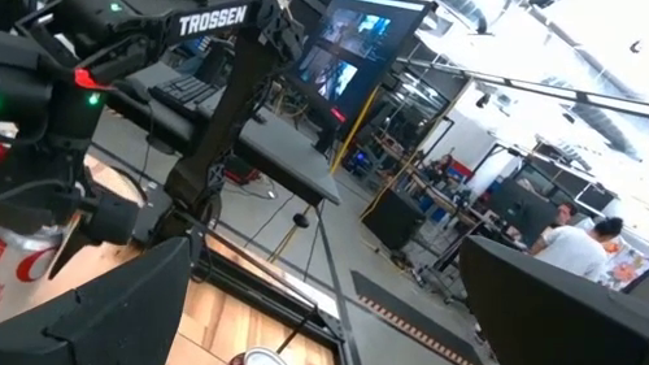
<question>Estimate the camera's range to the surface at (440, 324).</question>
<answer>Approx. 391.6 cm</answer>
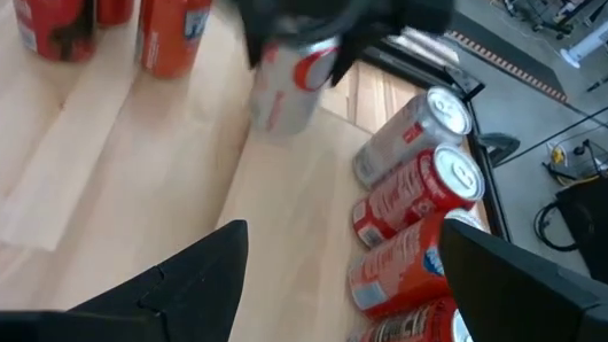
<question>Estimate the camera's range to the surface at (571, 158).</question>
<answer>Approx. 271.2 cm</answer>
